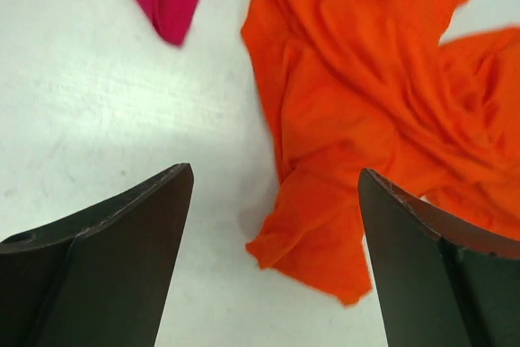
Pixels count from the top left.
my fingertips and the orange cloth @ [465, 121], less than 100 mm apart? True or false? false
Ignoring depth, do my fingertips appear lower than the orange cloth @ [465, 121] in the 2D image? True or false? true
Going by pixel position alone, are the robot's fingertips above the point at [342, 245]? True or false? true
